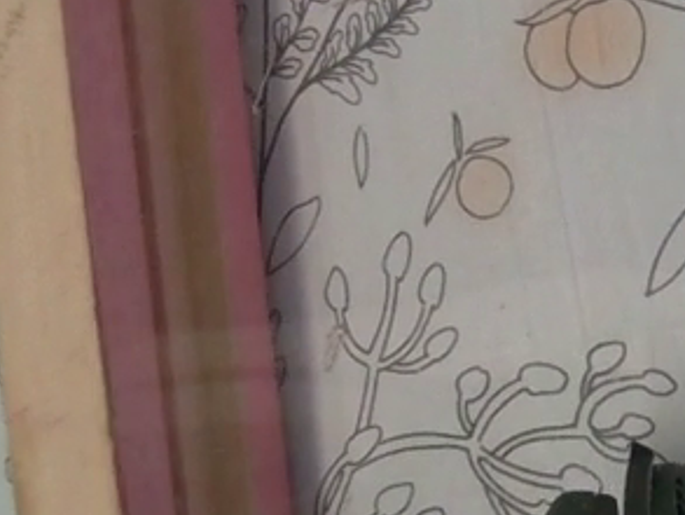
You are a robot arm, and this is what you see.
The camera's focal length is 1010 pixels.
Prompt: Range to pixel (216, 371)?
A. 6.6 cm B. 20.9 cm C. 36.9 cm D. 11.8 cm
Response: D

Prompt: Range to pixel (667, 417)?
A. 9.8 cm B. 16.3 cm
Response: A

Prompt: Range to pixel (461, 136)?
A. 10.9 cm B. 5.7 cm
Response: A

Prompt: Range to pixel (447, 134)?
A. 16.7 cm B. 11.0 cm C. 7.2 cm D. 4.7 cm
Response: B

